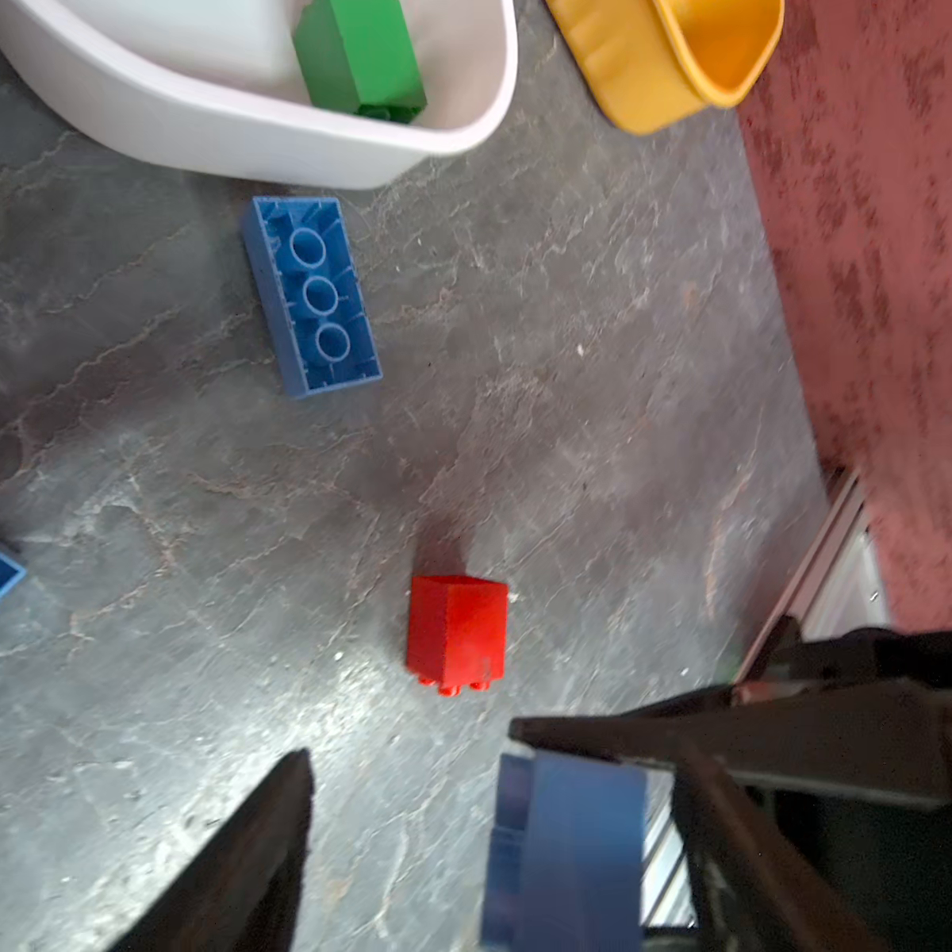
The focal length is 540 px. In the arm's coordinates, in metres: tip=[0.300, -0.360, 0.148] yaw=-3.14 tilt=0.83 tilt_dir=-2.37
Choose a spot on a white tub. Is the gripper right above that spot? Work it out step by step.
White tub: pixel (174, 77)
Going straight down, the gripper lands at: (489, 782)
Gap right in the picture ≈ -0.044 m
Gap up in the picture ≈ 0.141 m
Picture right, in the arm's axes = (cos(yaw), sin(yaw)) = (cos(-3.14), sin(-3.14)) = (-1.000, -0.002)
Picture up, in the arm's axes = (-sin(yaw), cos(yaw)) = (0.002, -1.000)
Move = gap right × picture right + gap up × picture up = -0.044 × (-1.000, -0.002) + 0.141 × (0.002, -1.000) = (0.044, -0.141) m
Target = tip + move = (0.300, -0.360) + (0.044, -0.141) = (0.344, -0.501) m
Length of the move = √(0.044² + (-0.141)²) = 0.148 m
Lined up (within 0.02 m)? 0.148 ≥ 0.02, so no
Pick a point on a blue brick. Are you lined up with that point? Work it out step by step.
Blue brick: pixel (289, 229)
Going straight down, the gripper lands at: (489, 782)
Gap right in the picture ≈ 0.000 m
Gap up in the picture ≈ 0.140 m
Picture right, in the arm's axes = (cos(yaw), sin(yaw)) = (cos(-3.14), sin(-3.14)) = (-1.000, -0.002)
Picture up, in the arm's axes = (-sin(yaw), cos(yaw)) = (0.002, -1.000)
Move = gap right × picture right + gap up × picture up = 0.000 × (-1.000, -0.002) + 0.140 × (0.002, -1.000) = (0.000, -0.140) m
Target = tip + move = (0.300, -0.360) + (0.000, -0.140) = (0.300, -0.500) m
Length of the move = √(0.000² + (-0.140)²) = 0.140 m
Lined up (within 0.02 m)? 0.140 ≥ 0.02, so no
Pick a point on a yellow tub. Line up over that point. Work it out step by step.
Yellow tub: pixel (670, 57)
Going straight down, the gripper lands at: (489, 782)
Gap right in the picture ≈ 0.175 m
Gap up in the picture ≈ 0.264 m
Picture right, in the arm's axes = (cos(yaw), sin(yaw)) = (cos(-3.14), sin(-3.14)) = (-1.000, -0.002)
Picture up, in the arm's axes = (-sin(yaw), cos(yaw)) = (0.002, -1.000)
Move = gap right × picture right + gap up × picture up = 0.175 × (-1.000, -0.002) + 0.264 × (0.002, -1.000) = (-0.174, -0.264) m
Target = tip + move = (0.300, -0.360) + (-0.174, -0.264) = (0.126, -0.624) m
Length of the move = √((-0.174)² + (-0.264)²) = 0.316 m
Already lined up (within 0.02 m)? 0.316 ≥ 0.02, so no
